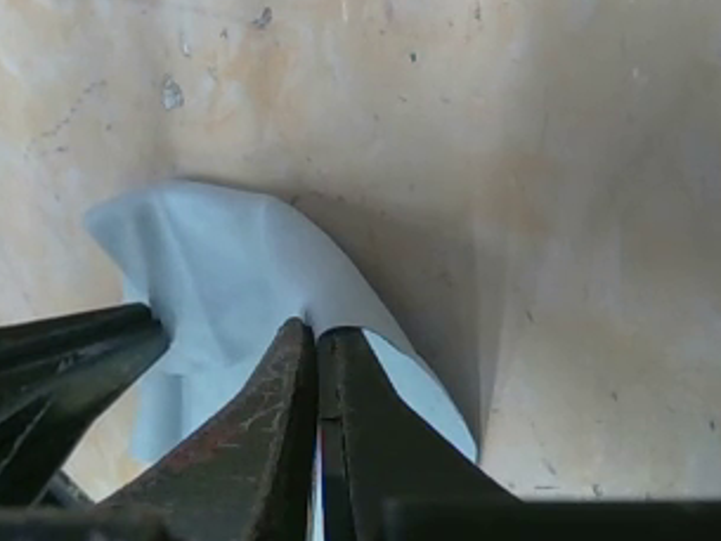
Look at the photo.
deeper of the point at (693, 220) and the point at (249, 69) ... the point at (249, 69)
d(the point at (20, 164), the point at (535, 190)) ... 20.6 cm
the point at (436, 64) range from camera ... 15.4 cm
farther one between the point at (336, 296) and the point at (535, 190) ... the point at (336, 296)
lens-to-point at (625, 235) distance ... 13.7 cm
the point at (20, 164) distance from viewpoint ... 29.8 cm
